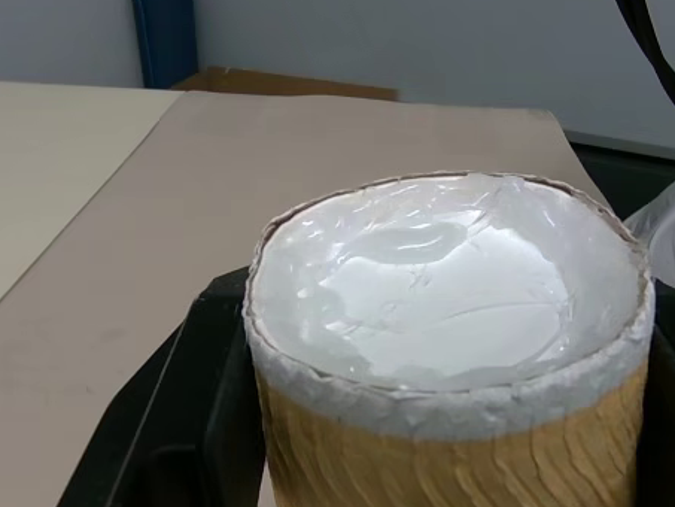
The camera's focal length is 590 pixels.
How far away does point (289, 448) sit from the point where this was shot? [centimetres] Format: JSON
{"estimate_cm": 7.0}
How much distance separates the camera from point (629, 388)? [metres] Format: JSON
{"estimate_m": 0.062}
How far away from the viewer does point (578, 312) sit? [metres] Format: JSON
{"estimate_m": 0.068}
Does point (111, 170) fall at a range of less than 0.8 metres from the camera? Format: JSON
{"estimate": true}
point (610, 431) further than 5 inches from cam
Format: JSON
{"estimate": false}
